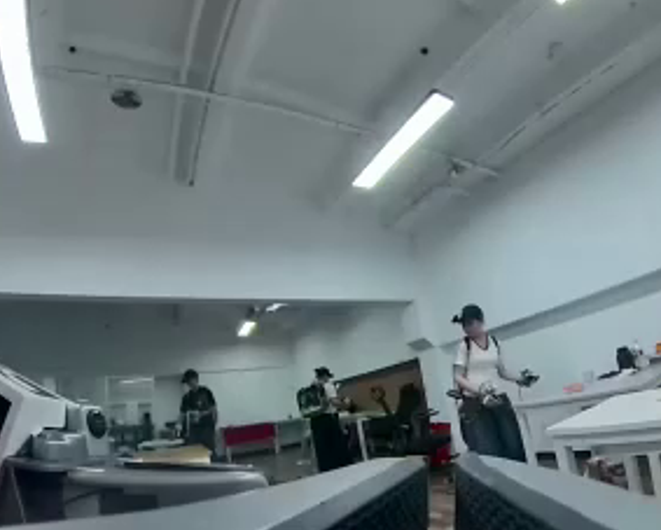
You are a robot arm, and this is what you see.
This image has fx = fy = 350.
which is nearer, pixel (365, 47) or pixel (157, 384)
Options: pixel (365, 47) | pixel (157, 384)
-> pixel (365, 47)
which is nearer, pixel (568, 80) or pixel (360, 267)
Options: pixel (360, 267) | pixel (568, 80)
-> pixel (568, 80)
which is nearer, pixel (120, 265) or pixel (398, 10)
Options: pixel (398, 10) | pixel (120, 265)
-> pixel (398, 10)
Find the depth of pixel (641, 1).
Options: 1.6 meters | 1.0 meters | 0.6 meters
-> 1.6 meters
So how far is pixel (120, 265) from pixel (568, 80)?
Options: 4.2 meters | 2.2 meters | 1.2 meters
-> 4.2 meters
